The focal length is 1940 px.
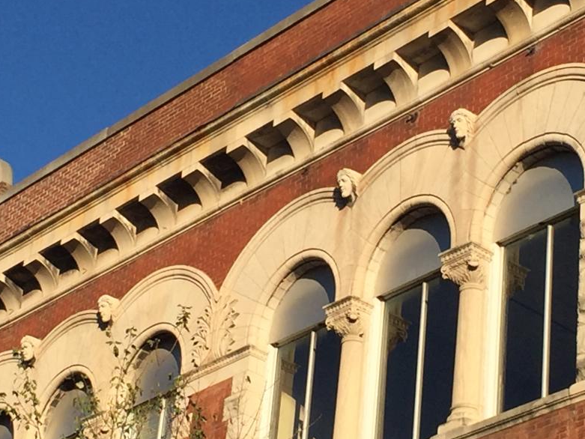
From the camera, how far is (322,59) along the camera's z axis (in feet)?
75.9

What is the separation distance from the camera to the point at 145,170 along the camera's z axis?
25497mm

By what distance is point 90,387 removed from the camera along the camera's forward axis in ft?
83.1

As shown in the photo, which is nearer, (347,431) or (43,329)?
(347,431)

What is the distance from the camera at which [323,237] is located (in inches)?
896

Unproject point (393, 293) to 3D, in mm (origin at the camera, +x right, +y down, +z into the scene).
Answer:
(1126, 821, 21640)

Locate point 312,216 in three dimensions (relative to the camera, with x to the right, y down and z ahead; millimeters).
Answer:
(240, -31, 23064)

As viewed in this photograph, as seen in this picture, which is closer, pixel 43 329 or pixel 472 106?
pixel 472 106

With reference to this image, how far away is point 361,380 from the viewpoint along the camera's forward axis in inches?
840

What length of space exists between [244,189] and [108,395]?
3.15m

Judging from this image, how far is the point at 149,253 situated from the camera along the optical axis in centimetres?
2557

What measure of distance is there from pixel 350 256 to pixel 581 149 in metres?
3.48

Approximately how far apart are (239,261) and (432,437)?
4.88m

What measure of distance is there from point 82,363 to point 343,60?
5795 mm

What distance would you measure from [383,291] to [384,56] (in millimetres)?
2752

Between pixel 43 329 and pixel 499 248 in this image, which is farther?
pixel 43 329

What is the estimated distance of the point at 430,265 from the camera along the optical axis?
69.9ft

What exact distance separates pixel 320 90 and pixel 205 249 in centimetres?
278

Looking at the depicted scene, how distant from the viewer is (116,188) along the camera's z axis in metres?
25.9

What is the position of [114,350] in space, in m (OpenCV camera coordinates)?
(-1.84, 1.35, 20.11)

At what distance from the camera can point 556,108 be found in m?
20.3
